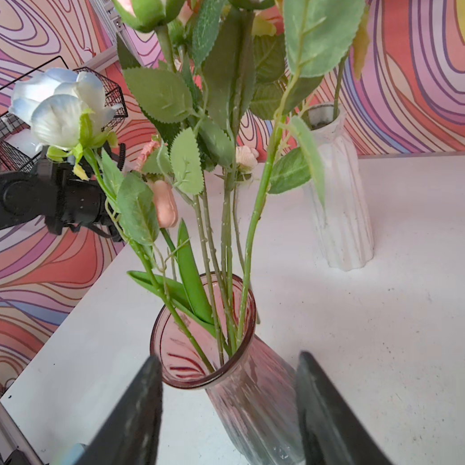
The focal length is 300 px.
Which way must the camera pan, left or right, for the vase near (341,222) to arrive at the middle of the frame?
right
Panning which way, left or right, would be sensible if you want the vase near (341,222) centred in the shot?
right
